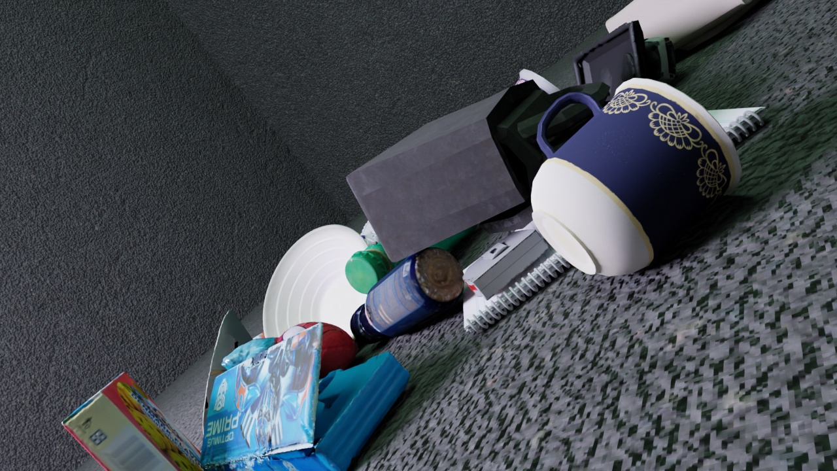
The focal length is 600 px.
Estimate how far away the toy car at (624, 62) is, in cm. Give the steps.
Opposite edges: (574, 70), (673, 46)
Actual size ~ 12.4 cm
Size in the image = sqrt((673 - 574)**2 + (70 - 46)**2) = 102 px
Depth = focal length * actual size / size in the image = 600 * 12.4 / 102 = 72.9 cm
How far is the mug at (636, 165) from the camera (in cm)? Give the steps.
Opposite edges: (534, 176), (739, 176)
Actual size ~ 11.8 cm
Size in the image = 739 - 534 = 205 px
Depth = focal length * actual size / size in the image = 600 * 11.8 / 205 = 34.5 cm
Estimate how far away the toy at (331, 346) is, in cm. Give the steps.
Opposite edges: (229, 353), (352, 362)
Actual size ~ 12.4 cm
Size in the image = sqrt((352 - 229)**2 + (362 - 353)**2) = 123 px
Depth = focal length * actual size / size in the image = 600 * 12.4 / 123 = 60.5 cm
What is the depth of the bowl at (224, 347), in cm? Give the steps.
Opposite edges: (246, 329), (203, 430)
Actual size ~ 14.7 cm
Size in the image = sqrt((246 - 203)**2 + (430 - 329)**2) = 110 px
Depth = focal length * actual size / size in the image = 600 * 14.7 / 110 = 80.2 cm
